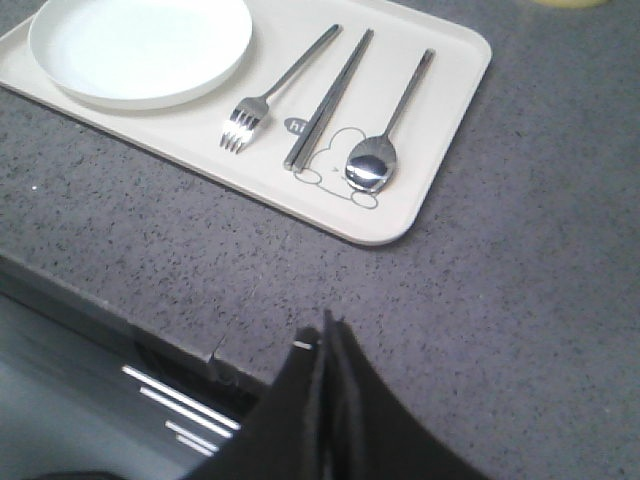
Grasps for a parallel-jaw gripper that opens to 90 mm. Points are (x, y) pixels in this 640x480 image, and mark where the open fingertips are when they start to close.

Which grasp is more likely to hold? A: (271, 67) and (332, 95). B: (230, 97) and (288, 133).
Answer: B

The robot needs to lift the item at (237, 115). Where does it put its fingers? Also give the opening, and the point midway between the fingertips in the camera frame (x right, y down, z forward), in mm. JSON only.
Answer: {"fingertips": [[253, 94], [286, 111]], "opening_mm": 33, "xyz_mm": [-39, -104, 408]}

